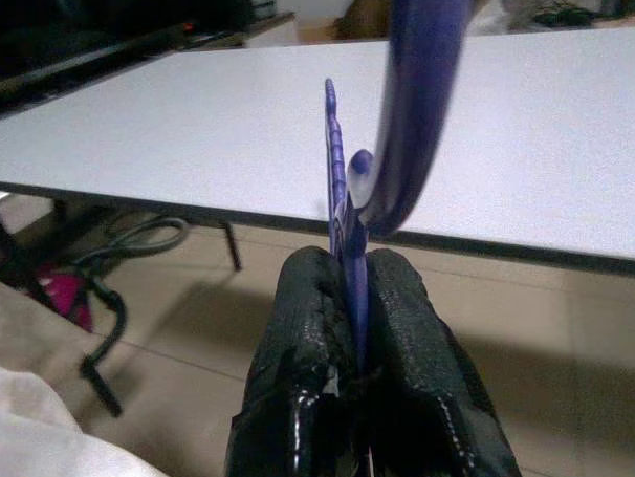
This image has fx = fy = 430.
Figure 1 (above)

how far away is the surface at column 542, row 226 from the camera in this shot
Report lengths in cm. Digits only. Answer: 27.5
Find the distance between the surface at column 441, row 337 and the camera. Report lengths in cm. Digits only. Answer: 6.5
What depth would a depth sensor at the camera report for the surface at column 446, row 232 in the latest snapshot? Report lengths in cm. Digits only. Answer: 28.5
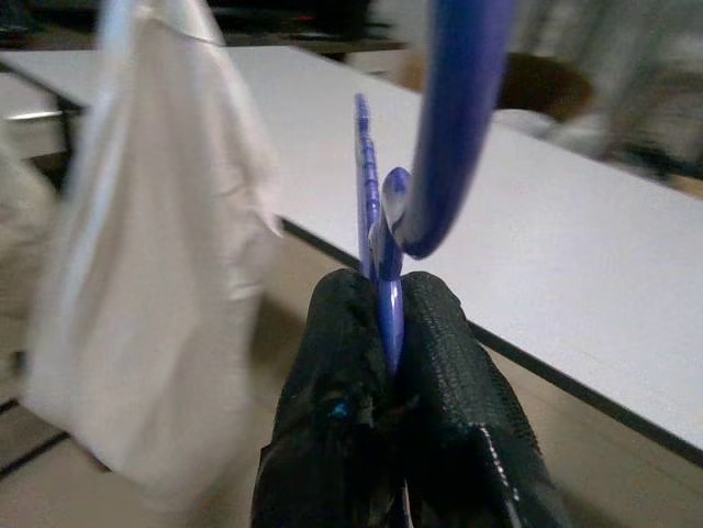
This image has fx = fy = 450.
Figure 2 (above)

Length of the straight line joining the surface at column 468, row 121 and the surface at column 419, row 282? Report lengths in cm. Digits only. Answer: 3.0
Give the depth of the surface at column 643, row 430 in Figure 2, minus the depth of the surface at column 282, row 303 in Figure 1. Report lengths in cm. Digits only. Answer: 22.8
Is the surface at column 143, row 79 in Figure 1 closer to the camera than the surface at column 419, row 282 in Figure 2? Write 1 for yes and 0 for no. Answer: 0
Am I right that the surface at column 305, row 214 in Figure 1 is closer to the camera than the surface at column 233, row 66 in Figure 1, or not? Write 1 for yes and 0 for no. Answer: 1
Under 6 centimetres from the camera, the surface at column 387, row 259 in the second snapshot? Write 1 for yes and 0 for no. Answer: 0
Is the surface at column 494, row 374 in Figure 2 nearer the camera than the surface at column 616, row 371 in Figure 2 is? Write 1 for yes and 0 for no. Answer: 1
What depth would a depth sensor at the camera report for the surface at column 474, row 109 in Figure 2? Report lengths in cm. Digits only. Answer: 6.2
